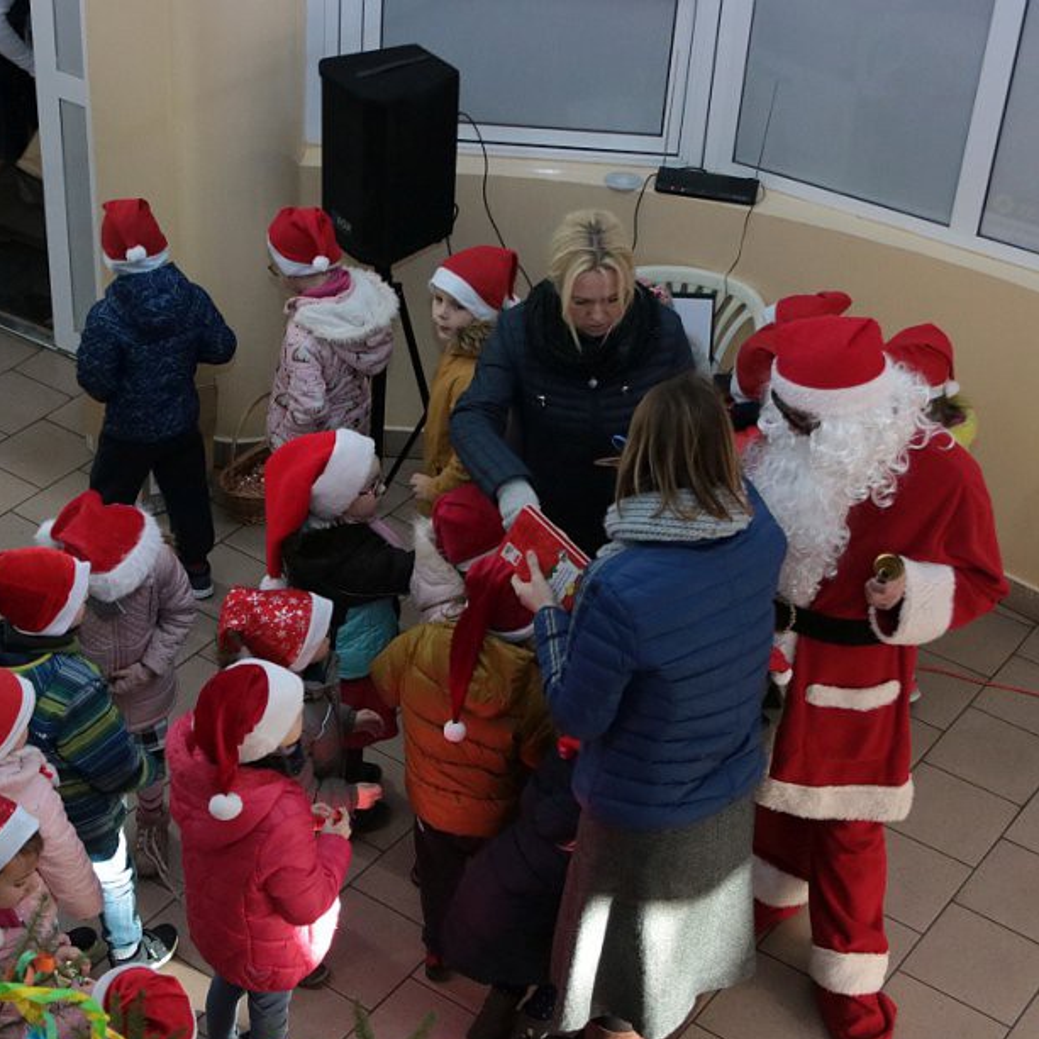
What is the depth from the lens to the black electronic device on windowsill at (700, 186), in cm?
540.6
